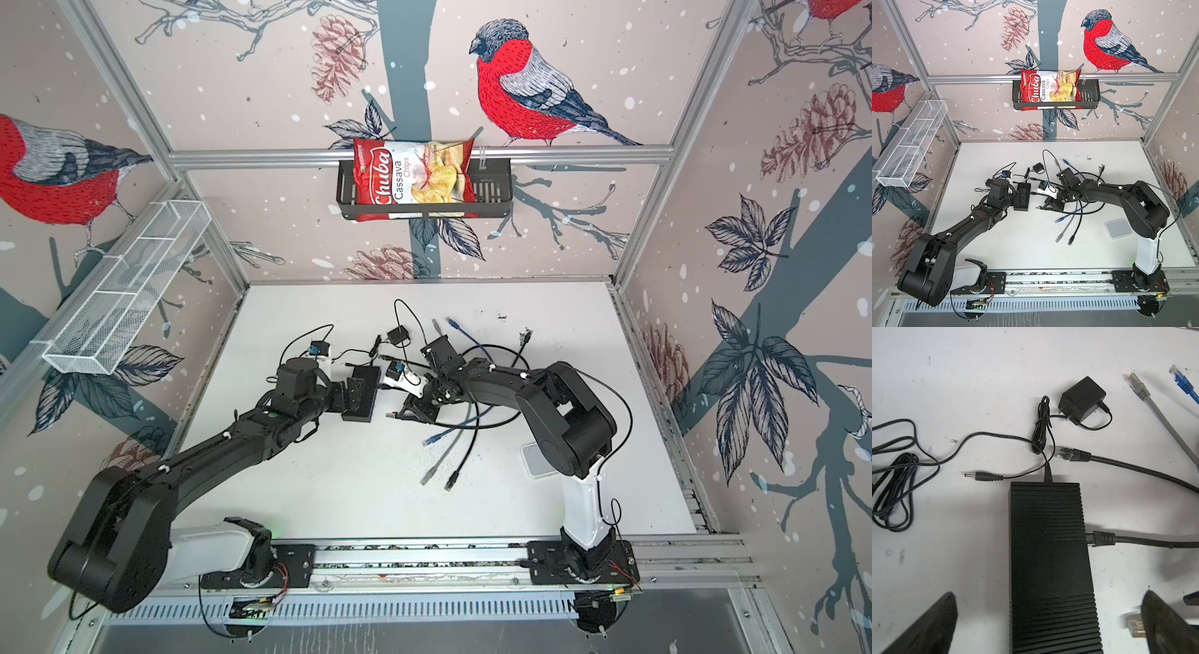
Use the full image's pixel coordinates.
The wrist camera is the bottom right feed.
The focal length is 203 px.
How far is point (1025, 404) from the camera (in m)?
0.252
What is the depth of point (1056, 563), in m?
0.163
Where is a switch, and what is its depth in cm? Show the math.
Position in the image: (1051, 558)
Endpoints: (1009, 575), (1091, 575)
Size in pixels = 1091 - 1009 = 82 px
Real size ≈ 6.6 cm
Distance from the camera = focal length * real size / size in pixels = 203 * 6.6 / 82 = 16.3 cm
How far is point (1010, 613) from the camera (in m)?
0.144
